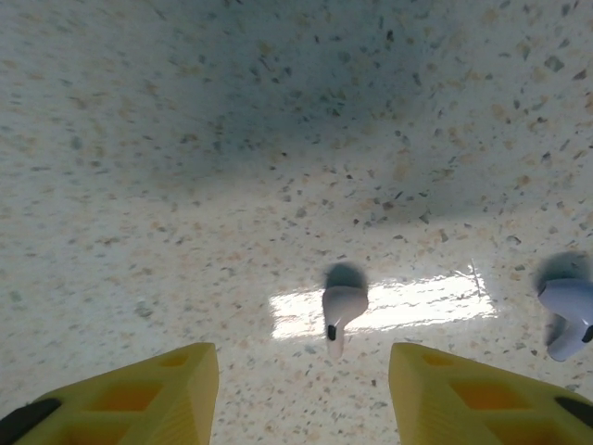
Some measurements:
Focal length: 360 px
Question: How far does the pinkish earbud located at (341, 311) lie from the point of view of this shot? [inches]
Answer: 4.8 inches

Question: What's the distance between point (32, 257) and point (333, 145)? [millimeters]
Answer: 136 millimeters

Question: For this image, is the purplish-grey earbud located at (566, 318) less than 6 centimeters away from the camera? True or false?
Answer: False

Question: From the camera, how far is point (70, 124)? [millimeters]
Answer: 128 millimeters

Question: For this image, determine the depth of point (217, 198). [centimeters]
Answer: 12.9 centimeters

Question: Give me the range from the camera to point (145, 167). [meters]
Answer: 0.129 meters

